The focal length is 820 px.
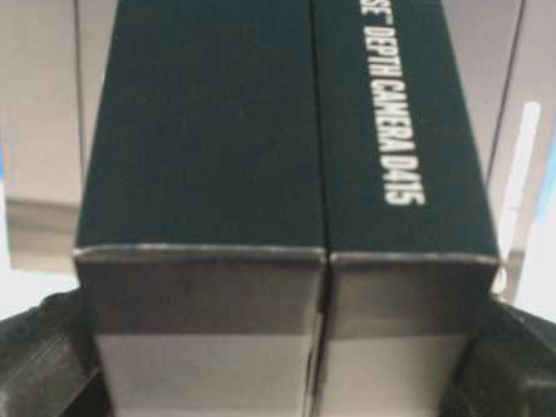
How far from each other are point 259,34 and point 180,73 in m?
0.013

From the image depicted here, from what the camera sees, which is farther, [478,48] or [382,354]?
[478,48]

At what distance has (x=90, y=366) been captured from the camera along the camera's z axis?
0.116 meters

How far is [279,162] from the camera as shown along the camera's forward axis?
9.4 centimetres

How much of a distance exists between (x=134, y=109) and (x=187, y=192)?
1.5 centimetres

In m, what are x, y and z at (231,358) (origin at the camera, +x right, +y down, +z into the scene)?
(-0.006, 0.019, 0.100)

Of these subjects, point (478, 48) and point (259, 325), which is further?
point (478, 48)

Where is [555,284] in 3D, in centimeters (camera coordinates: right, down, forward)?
(14.0, 3.8, 41.0)

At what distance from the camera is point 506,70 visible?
0.289m

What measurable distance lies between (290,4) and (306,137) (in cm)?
2.6

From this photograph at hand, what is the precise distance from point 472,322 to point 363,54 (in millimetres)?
38

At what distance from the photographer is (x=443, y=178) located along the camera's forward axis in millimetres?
95

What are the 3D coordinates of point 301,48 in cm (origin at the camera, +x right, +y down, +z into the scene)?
(0.3, -2.1, 10.8)

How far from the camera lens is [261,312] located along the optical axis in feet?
0.301

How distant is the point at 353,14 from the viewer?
0.375 ft

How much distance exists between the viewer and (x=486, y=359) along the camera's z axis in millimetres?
101

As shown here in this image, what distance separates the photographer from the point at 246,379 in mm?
105

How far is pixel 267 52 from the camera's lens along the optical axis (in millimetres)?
107

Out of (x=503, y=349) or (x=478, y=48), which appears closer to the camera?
(x=503, y=349)

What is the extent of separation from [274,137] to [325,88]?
0.012m
